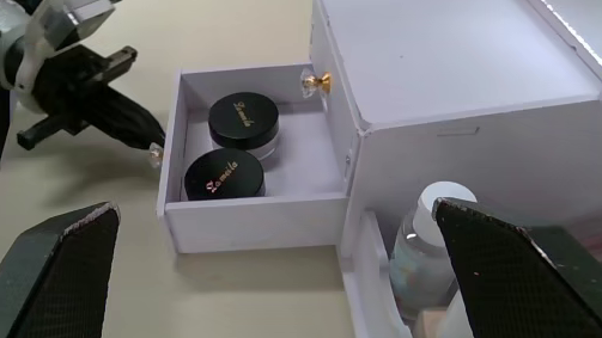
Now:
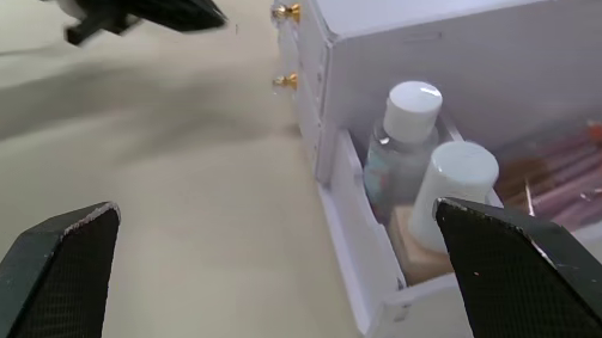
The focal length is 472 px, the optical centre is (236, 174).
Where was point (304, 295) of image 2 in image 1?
out of view
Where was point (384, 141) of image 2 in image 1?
[412, 236]
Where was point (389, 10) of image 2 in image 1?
[425, 98]
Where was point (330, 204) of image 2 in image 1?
[353, 284]
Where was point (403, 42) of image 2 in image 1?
[439, 135]
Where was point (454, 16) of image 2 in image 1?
[493, 112]
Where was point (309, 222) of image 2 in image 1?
[330, 300]
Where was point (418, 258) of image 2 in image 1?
out of view
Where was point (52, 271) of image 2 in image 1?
on the gripper
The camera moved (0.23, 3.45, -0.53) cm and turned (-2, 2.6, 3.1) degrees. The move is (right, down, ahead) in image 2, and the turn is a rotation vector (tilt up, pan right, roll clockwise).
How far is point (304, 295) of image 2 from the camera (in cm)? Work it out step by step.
In image 1: out of view, so can't triangulate
Depth ~ 27.3 cm
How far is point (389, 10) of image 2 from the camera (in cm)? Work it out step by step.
In image 1: (425, 98)
Lens distortion: small
Without the rotation = (425, 98) rotated by (2, -2.6, -3.1) degrees = (397, 73)
Parallax in y = 73 - 10 = 63 px
Pixels from centre = 73 - 174 = -101 px
Depth = (focal length * move down - pixels from centre * move ahead) / parallax = (472 * 3.45 - (-101) * (-0.53)) / 63 = (1628.4 - 53.53) / 63 = 1574.87 / 63 = 25.0 cm
